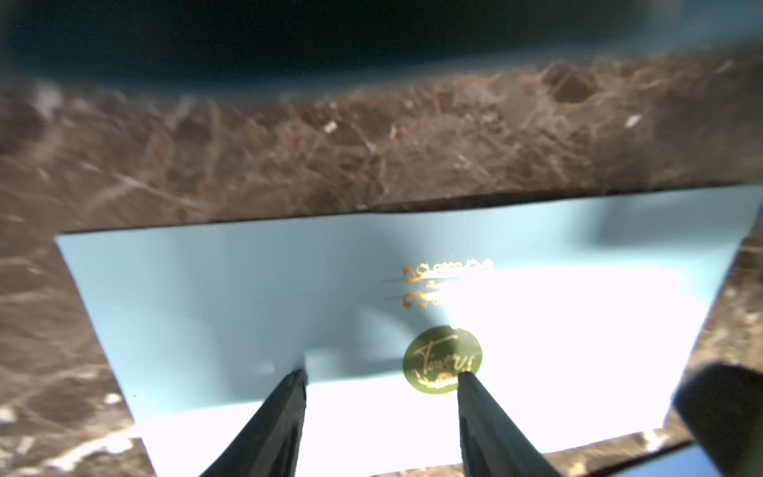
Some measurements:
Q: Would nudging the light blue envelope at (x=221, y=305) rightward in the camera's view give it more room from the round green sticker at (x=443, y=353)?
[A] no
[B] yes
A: [A] no
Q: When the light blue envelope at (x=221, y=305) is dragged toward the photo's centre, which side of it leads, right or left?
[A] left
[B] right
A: [B] right
